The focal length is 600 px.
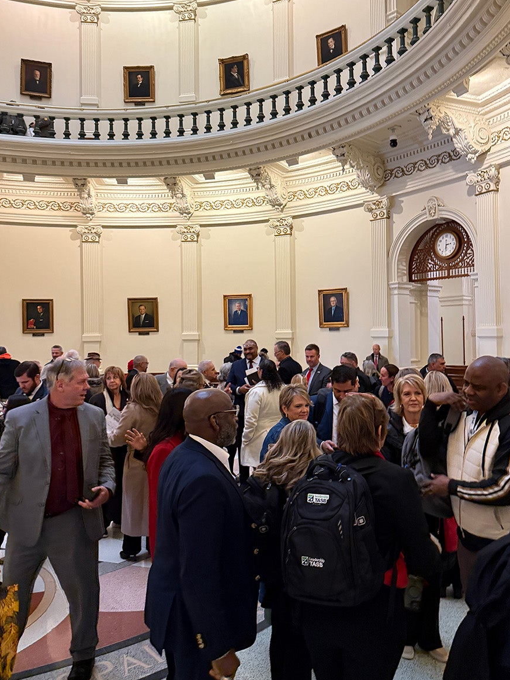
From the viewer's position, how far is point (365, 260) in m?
12.6

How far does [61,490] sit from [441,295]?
15.5 metres

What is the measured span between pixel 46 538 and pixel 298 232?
443 inches

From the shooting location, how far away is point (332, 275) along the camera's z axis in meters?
13.3

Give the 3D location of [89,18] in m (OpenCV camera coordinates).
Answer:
(-4.32, -8.36, 15.41)

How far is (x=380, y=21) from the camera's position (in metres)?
12.1

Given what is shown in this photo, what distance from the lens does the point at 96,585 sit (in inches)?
146

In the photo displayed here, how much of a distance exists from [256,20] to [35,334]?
9.44 m

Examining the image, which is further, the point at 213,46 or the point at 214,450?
the point at 213,46

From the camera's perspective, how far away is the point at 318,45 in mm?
13427

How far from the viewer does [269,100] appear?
46.9 ft

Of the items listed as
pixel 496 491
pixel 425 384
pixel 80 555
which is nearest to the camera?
pixel 496 491

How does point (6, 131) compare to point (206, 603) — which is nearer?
point (206, 603)

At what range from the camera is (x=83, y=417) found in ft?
12.2

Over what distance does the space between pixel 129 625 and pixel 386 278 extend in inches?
364

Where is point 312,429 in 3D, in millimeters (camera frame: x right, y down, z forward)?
(292, 456, 3077)

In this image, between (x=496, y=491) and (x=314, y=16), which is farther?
(x=314, y=16)

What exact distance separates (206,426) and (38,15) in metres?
16.1

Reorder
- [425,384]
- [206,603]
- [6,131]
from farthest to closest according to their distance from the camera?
[6,131] > [425,384] > [206,603]

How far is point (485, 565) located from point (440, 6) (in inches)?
352

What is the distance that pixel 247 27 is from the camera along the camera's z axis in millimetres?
14691

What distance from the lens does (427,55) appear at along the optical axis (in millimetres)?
8649

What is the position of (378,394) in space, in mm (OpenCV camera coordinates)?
(1522, 661, 7399)
